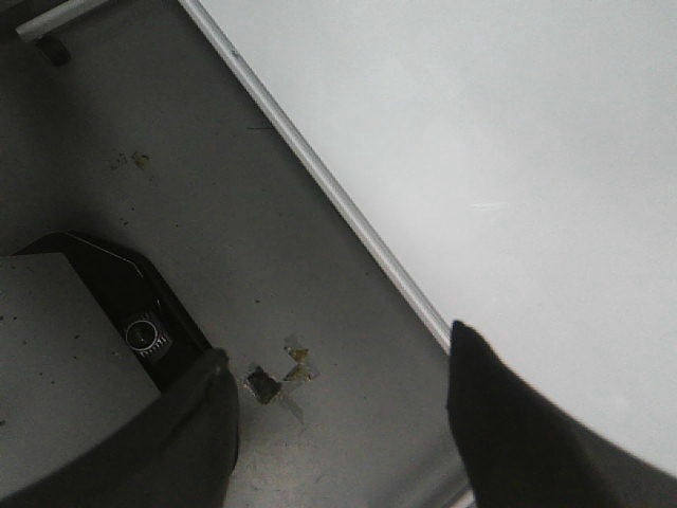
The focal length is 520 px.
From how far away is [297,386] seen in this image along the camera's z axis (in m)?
1.03

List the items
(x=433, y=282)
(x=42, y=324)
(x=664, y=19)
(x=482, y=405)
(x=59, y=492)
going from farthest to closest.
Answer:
(x=42, y=324), (x=433, y=282), (x=664, y=19), (x=482, y=405), (x=59, y=492)

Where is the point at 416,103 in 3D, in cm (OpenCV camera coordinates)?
(5.5, -9.4, 35.3)

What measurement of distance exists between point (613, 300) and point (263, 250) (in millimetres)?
822

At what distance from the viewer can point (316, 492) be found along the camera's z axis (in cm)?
99.3

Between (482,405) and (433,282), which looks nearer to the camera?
(482,405)

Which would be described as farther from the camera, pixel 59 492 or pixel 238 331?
pixel 238 331

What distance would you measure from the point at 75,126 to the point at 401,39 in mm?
939

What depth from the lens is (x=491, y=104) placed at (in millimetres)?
320

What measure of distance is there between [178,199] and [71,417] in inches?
21.83

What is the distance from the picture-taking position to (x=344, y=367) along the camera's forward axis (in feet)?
3.44

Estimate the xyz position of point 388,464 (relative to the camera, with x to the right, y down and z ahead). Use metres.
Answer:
(0.104, 0.432, 1.020)

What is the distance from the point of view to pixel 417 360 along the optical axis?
3.500 feet

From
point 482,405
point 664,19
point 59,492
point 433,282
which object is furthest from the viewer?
point 433,282

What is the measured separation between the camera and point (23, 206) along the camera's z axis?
102.6 cm

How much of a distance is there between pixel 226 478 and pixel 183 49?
1183mm

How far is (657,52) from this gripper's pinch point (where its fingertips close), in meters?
0.24

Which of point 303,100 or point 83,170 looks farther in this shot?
point 83,170

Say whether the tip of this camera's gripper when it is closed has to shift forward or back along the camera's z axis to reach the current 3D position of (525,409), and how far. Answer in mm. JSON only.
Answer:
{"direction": "back", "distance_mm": 34}

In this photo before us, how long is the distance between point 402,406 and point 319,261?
335 mm

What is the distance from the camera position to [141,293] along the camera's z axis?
91.9 cm

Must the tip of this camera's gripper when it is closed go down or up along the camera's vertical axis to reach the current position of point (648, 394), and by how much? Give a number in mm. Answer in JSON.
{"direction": "down", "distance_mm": 63}

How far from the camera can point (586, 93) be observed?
28.5 cm

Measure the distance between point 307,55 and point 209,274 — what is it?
0.73m

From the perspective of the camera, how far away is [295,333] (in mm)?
1048

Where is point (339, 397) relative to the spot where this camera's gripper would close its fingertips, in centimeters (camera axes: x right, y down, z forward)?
(0.4, 27.6, 91.7)

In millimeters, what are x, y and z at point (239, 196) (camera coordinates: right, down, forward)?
(-201, -96, 1095)
